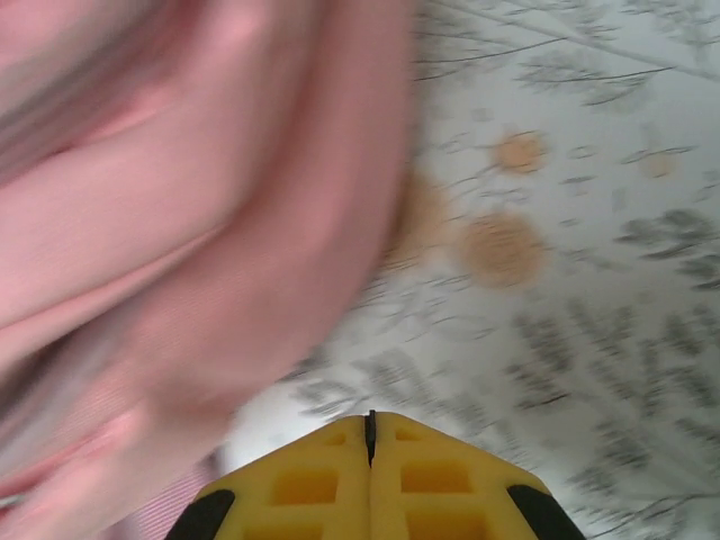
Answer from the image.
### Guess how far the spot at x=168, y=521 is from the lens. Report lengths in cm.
16.3 cm.

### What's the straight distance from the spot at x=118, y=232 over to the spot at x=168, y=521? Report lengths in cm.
12.7 cm.

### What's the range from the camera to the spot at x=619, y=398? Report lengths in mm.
147 mm.

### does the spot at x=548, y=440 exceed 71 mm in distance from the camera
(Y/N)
Y.

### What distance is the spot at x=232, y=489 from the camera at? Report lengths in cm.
6.3 cm.

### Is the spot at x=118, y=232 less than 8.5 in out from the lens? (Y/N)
Y.

